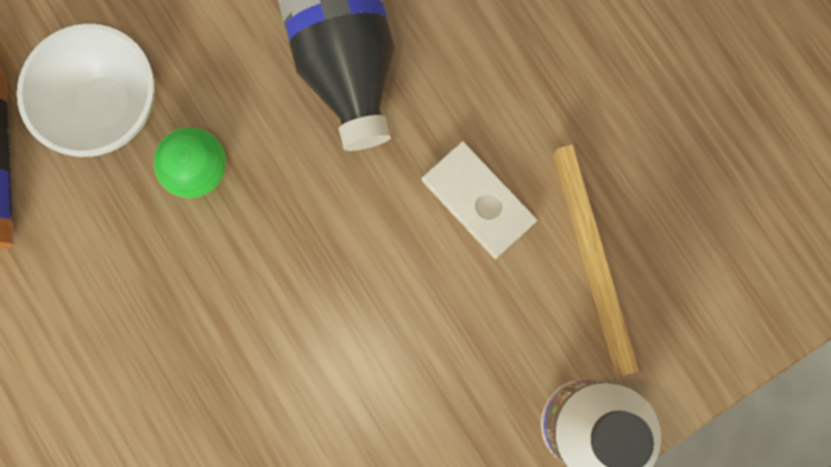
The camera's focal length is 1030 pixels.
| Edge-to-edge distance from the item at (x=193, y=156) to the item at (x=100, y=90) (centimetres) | 1.5 |
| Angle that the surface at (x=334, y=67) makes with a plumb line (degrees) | 58 |
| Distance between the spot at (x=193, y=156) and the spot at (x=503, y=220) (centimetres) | 19.7 |
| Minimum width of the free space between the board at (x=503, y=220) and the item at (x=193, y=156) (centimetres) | 12.5 |
